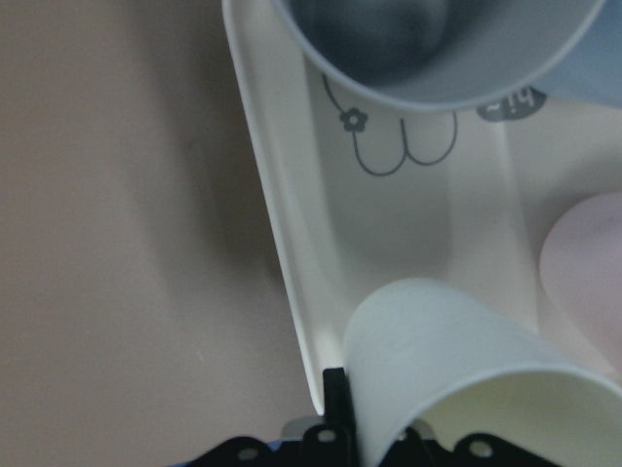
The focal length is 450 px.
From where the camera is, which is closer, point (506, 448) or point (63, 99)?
point (506, 448)

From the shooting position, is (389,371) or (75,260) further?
(75,260)

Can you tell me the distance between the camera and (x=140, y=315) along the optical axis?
19.5 cm

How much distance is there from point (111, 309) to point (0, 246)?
5.1 cm

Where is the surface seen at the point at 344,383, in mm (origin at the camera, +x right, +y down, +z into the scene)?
(11, 49, 146)

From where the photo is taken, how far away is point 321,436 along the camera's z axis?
112 millimetres

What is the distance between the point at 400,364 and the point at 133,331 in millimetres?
125

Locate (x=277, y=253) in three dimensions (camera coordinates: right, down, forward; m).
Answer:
(-0.014, 0.009, 0.191)

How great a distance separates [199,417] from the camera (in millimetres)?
208

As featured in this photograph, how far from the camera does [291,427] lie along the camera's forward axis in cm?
12.6

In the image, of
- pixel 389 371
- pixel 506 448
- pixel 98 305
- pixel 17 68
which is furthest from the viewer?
pixel 98 305

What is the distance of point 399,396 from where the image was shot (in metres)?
0.113

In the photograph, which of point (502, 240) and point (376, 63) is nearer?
point (376, 63)

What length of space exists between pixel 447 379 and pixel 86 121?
0.158 metres

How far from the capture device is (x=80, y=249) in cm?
18.7

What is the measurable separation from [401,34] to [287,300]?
0.116 metres

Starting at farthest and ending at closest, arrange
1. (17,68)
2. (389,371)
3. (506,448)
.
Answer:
(17,68)
(389,371)
(506,448)

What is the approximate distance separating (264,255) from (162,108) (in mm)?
71

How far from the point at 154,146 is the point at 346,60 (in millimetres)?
82

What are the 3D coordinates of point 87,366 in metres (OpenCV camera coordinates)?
(-0.099, 0.058, 0.199)

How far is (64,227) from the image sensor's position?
0.606ft

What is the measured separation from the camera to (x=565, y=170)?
0.186 meters

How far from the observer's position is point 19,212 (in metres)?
0.182
